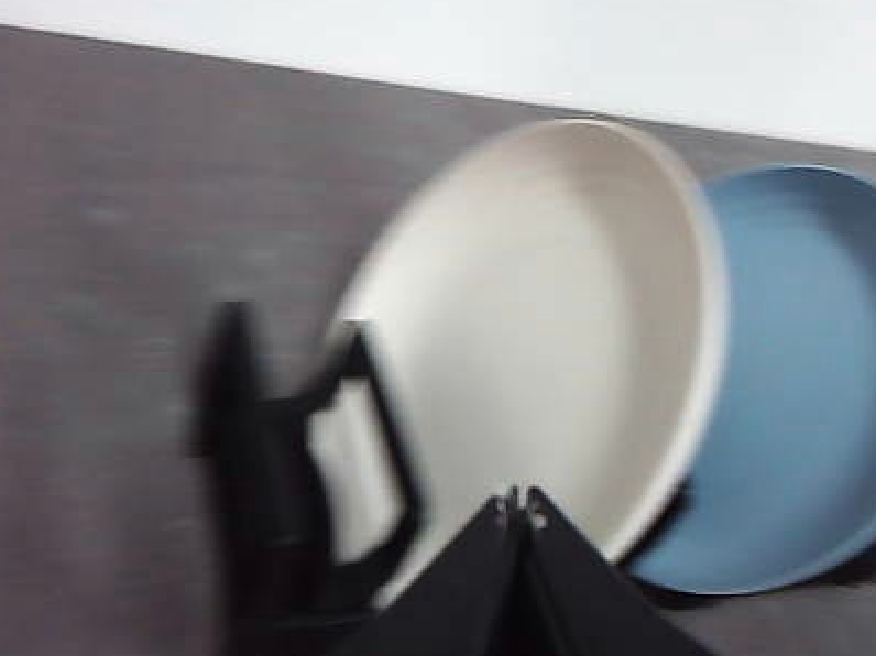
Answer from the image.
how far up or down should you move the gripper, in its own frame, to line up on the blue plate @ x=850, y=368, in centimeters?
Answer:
Shift 10 centimeters down.
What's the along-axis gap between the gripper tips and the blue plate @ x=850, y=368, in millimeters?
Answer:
I'd say 288 millimeters.
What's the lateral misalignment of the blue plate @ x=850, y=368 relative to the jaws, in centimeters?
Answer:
15 centimeters to the right, roughly.
